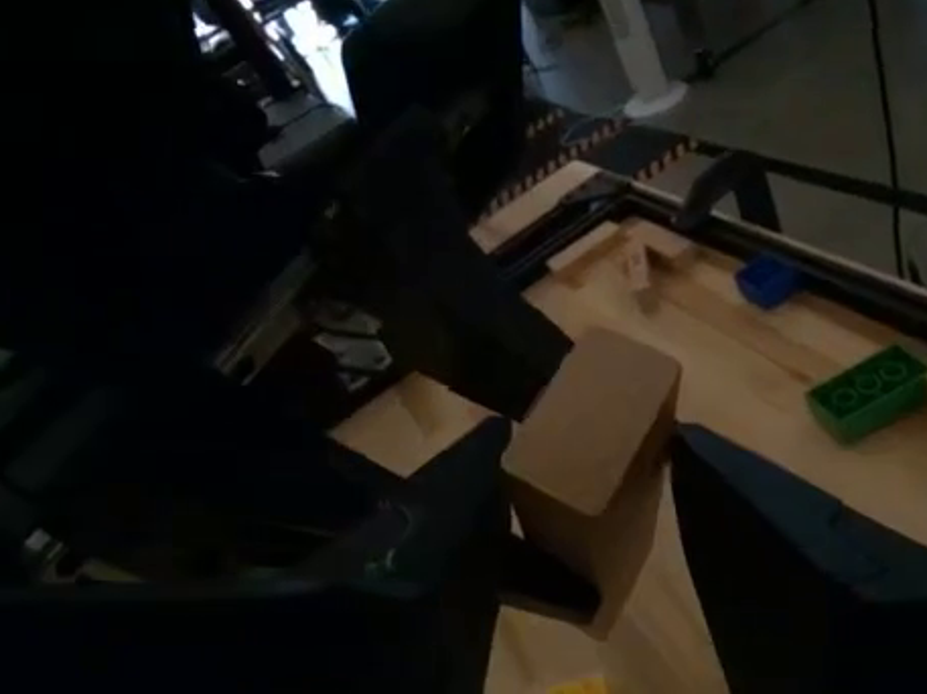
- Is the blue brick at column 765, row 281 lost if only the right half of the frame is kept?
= no
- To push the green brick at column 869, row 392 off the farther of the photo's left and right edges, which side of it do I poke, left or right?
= right
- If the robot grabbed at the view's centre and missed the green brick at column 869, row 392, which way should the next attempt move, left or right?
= right
